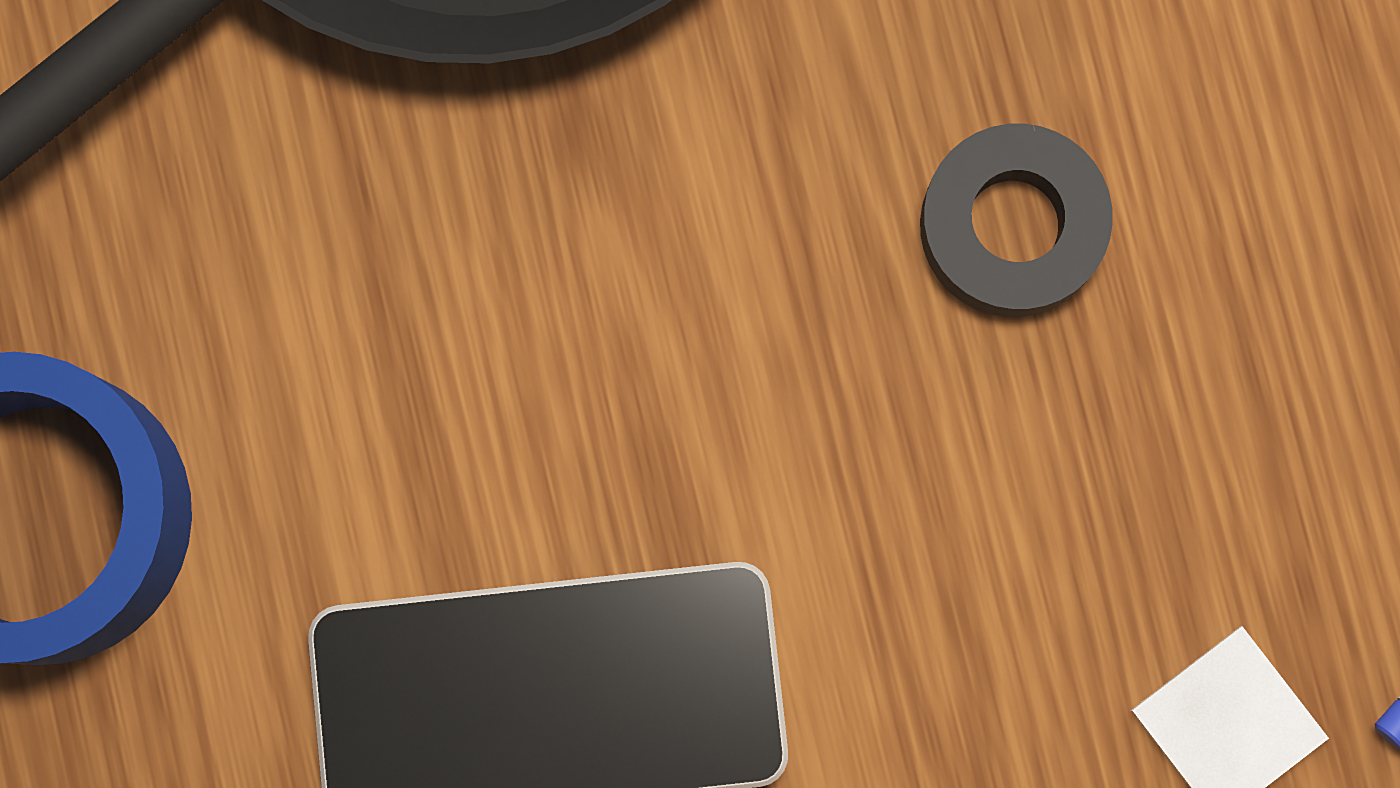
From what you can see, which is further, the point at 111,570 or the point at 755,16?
the point at 755,16

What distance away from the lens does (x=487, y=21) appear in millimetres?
928

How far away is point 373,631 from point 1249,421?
0.31m

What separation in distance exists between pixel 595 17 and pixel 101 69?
0.17 meters

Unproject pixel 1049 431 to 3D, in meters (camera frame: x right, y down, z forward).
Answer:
(0.121, 0.013, 0.921)

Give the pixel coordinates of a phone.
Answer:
[555,685]

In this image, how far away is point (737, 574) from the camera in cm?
90.8

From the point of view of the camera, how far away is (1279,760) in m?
0.90

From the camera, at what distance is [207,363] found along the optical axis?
92.6 cm

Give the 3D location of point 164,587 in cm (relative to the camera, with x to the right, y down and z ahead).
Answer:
(-18.2, 6.6, 90.5)

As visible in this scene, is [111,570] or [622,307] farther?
[622,307]

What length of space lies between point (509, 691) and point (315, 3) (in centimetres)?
24.3

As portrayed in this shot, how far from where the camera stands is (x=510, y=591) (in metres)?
0.91

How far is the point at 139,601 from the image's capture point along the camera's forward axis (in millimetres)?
883

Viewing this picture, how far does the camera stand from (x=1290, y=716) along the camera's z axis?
905mm

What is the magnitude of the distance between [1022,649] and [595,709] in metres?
0.15

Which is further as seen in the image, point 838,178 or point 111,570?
point 838,178

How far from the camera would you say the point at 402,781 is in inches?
35.46
